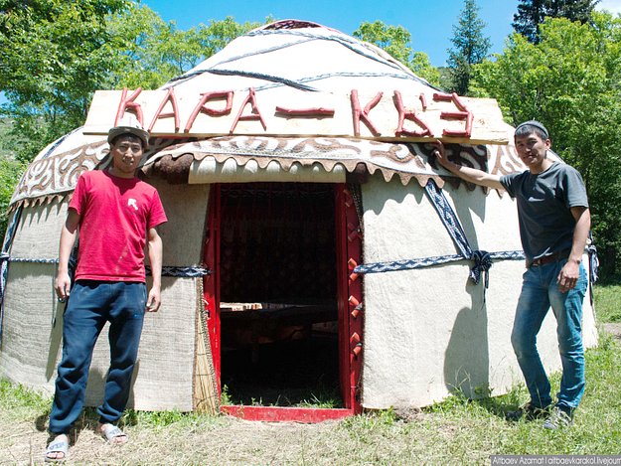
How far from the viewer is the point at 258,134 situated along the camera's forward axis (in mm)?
3332

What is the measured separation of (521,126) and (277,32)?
2812 mm

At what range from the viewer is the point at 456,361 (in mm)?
3432

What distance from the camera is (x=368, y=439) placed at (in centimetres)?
288

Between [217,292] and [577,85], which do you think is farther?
[577,85]

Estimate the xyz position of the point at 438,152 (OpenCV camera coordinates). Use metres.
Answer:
(0.81, -0.51, 3.49)

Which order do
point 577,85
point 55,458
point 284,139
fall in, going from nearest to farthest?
1. point 55,458
2. point 284,139
3. point 577,85

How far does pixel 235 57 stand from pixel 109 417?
9.87ft

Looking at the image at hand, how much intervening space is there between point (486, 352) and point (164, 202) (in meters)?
2.26

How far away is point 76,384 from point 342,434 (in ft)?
4.59

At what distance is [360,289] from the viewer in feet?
10.8

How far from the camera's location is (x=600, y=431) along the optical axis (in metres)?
2.81

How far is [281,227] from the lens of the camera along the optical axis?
6.77 m

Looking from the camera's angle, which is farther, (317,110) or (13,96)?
(13,96)

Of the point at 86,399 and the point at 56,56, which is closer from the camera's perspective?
the point at 86,399

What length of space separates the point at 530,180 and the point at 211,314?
1994mm

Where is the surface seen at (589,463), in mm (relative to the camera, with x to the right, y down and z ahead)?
(1237, 1021, 2464)

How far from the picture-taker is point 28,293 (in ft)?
12.9

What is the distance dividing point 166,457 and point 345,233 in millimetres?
1583

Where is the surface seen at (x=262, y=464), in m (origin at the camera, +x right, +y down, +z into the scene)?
(-0.23, 1.11, 2.63)

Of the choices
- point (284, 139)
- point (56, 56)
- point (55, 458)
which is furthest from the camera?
point (56, 56)

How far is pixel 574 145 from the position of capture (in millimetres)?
15113

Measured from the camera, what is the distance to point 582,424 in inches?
114
